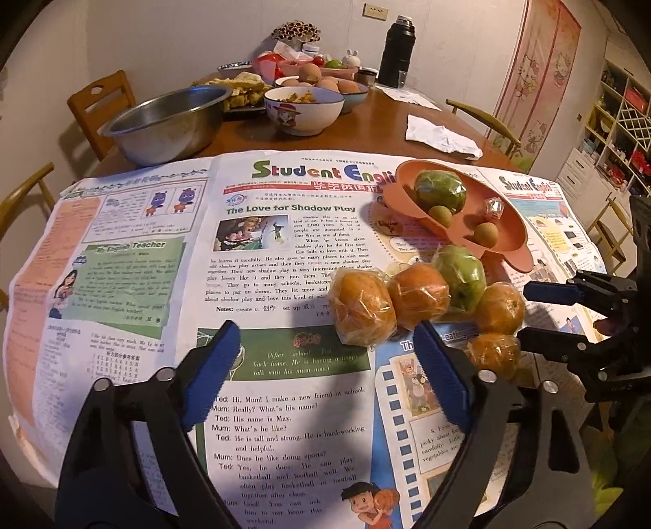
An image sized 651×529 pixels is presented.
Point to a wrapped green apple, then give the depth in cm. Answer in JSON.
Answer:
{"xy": [459, 281], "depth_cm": 14.2}

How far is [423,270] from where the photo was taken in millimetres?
141

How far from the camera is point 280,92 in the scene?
1.059ft

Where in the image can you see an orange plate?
(509, 248)

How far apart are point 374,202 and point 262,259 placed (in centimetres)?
12.1

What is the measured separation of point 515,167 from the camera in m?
0.42

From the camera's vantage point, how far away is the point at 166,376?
6.6cm

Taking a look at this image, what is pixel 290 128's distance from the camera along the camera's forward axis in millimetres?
305

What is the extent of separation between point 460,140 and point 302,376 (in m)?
0.52

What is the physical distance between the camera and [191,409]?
0.06 metres

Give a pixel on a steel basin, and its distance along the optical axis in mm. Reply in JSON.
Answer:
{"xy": [167, 122], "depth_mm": 198}

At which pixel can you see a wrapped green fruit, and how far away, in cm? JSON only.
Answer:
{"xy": [440, 190], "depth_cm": 20.9}

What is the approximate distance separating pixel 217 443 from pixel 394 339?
0.12m

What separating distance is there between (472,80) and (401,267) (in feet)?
5.30

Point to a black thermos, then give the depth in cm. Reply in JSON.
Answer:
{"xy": [397, 51], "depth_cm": 60.9}

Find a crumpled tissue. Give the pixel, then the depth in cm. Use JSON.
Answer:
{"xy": [442, 136], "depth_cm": 40.4}

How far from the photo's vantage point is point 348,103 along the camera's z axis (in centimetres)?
37.9

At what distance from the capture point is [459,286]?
0.14 m

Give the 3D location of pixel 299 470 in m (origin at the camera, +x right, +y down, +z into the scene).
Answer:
(-0.013, 0.108, 0.095)

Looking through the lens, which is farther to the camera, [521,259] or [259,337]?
[521,259]

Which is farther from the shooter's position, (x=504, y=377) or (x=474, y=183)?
(x=474, y=183)

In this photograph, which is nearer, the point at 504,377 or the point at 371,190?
the point at 504,377

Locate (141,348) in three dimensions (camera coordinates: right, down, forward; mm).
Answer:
(-117, 57, 122)
